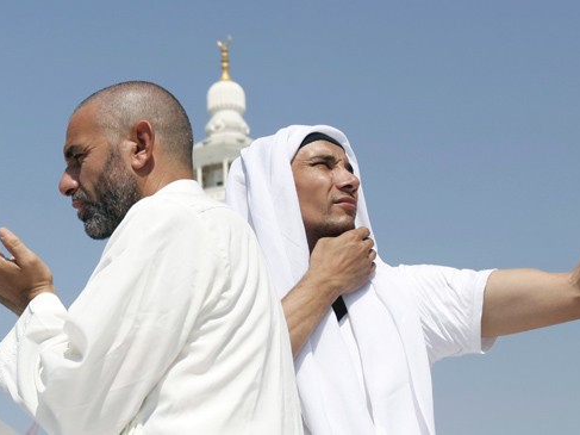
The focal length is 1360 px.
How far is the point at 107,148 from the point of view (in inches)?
82.0

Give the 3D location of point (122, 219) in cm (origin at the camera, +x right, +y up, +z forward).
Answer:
(-26, 0, 208)

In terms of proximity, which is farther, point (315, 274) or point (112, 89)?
point (315, 274)

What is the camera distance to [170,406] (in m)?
1.83

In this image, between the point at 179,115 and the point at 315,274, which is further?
the point at 315,274

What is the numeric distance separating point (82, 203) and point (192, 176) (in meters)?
0.17

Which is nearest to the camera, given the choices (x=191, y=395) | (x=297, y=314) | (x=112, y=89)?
(x=191, y=395)

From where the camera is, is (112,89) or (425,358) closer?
(112,89)

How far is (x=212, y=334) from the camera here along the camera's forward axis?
186cm

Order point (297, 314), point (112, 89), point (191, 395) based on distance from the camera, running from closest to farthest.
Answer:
point (191, 395) → point (112, 89) → point (297, 314)

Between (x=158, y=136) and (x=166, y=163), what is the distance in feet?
0.15

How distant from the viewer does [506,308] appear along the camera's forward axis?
2.97 m

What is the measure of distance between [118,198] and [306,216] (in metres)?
0.93

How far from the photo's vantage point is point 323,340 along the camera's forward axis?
109 inches

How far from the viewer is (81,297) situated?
6.09 feet

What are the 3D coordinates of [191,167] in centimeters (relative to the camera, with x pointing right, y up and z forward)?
(-15, 8, 212)

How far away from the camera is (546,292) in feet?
9.69

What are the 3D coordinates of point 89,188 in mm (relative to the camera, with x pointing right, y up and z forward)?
(-307, 44, 2094)

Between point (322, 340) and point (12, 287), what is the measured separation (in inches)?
31.3

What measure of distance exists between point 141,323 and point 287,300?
94 centimetres

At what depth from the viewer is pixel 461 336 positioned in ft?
9.71

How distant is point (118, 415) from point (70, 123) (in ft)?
1.76

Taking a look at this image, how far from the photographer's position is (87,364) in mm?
1805
